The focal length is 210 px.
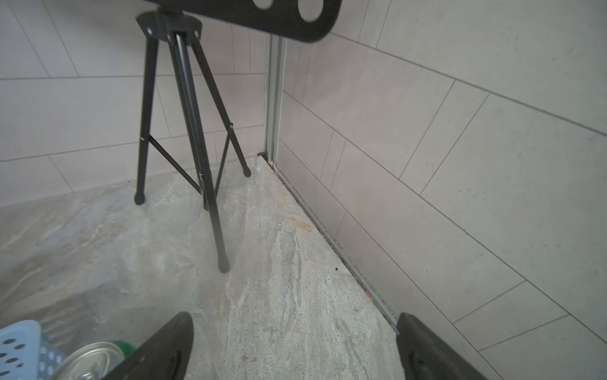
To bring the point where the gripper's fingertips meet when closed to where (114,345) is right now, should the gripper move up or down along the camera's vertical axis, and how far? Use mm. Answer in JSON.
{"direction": "down", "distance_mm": 72}

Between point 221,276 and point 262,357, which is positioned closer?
point 262,357

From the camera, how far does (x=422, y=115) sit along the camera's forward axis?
0.28m

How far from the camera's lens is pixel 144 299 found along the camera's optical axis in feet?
1.07

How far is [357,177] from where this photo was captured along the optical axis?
0.39 metres

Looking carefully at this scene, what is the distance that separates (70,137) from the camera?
40.2 centimetres

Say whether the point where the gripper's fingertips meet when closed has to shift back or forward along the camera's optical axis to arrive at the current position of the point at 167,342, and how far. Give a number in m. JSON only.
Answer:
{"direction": "back", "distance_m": 0.022}

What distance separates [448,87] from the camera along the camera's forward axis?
0.806 feet

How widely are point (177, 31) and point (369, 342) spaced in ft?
1.55

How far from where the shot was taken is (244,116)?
1.800 feet

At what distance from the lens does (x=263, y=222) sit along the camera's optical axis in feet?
1.50

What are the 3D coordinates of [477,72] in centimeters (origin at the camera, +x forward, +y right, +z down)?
(22.1, 19.1, -12.5)

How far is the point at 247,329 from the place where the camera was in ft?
1.03

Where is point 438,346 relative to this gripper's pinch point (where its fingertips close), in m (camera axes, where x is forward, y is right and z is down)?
(-0.024, 0.048, -0.005)

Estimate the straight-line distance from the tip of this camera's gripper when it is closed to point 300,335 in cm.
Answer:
26.2

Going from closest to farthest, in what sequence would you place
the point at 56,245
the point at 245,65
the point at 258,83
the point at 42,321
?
1. the point at 42,321
2. the point at 56,245
3. the point at 245,65
4. the point at 258,83

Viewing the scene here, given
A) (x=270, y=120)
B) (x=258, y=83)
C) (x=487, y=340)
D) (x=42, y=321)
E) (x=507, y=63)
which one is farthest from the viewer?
(x=270, y=120)

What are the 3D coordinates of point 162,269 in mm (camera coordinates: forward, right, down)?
(359, -221, 107)

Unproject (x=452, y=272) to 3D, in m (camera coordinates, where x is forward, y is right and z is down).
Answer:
(0.289, 0.215, 0.089)

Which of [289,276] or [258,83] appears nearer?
[289,276]

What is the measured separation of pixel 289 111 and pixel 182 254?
0.38m

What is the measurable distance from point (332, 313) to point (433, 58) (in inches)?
13.98

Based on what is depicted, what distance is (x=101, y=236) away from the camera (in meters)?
0.39

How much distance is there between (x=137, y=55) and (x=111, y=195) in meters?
0.27

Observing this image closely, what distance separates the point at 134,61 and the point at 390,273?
590 millimetres

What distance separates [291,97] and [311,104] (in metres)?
0.08

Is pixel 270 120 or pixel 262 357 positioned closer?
pixel 262 357
